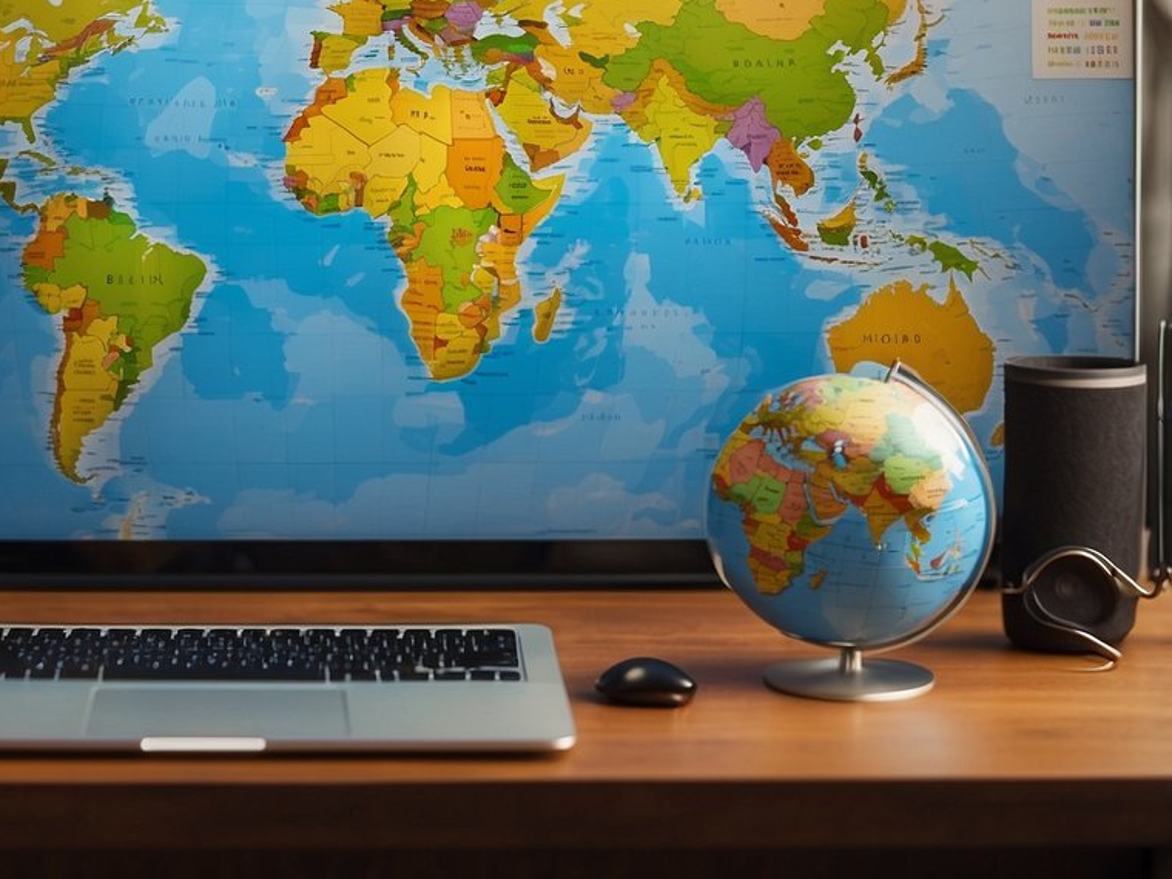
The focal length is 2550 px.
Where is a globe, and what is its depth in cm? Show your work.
Location: (850, 525)
Edge pixels: (847, 696), (855, 375)
Size in the image = √((855 − 847)² + (696 − 375)²) = 321 px
Real size ≈ 14.3 cm
Depth = focal length × real size ÷ size in the image = 2550 × 14.3 ÷ 321 = 113.6 cm
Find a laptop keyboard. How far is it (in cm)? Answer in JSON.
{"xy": [238, 653], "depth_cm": 115.4}
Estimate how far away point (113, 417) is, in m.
1.27
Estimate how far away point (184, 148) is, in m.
1.26
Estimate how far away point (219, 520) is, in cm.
126.6
